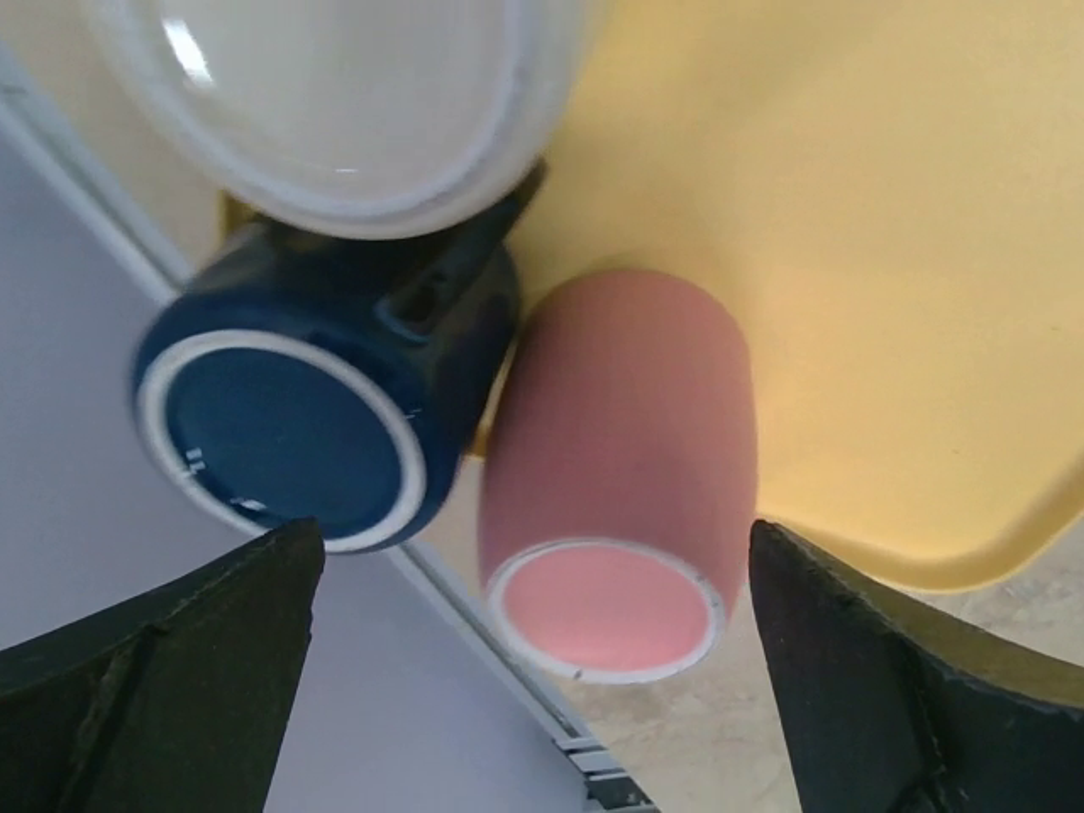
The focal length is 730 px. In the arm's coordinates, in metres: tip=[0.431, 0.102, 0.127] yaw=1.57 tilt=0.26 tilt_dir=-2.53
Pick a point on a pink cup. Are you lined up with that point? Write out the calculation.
Pink cup: at (613, 441)
Where the gripper would land: (559, 436)
Offset right in the picture ≈ 0.013 m
Offset up in the picture ≈ 0.001 m
Picture right, in the arm's axes = (cos(yaw), sin(yaw)) = (cos(1.57), sin(1.57)) = (0.001, 1.000)
Picture up, in the arm's axes = (-sin(yaw), cos(yaw)) = (-1.000, 0.001)
Move = offset right × picture right + offset up × picture up = 0.013 × (0.001, 1.000) + 0.001 × (-1.000, 0.001) = (-0.001, 0.013) m
Goal = tip + move = (0.431, 0.102) + (-0.001, 0.013) = (0.430, 0.115) m
Distance to move = √((-0.001)² + 0.013²) = 0.013 m
Lined up (within 0.02 m)? 0.013 < 0.02, so yes
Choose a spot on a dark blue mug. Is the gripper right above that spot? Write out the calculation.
Dark blue mug: at (293, 409)
Where the gripper would land: (559, 436)
Offset right in the picture ≈ -0.060 m
Offset up in the picture ≈ 0.008 m
Picture right, in the arm's axes = (cos(yaw), sin(yaw)) = (cos(1.57), sin(1.57)) = (0.001, 1.000)
Picture up, in the arm's axes = (-sin(yaw), cos(yaw)) = (-1.000, 0.001)
Move = offset right × picture right + offset up × picture up = -0.060 × (0.001, 1.000) + 0.008 × (-1.000, 0.001) = (-0.008, -0.060) m
Goal = tip + move = (0.431, 0.102) + (-0.008, -0.060) = (0.423, 0.042) m
Distance to move = √((-0.008)² + (-0.060)²) = 0.061 m
Lined up (within 0.02 m)? 0.061 ≥ 0.02, so no
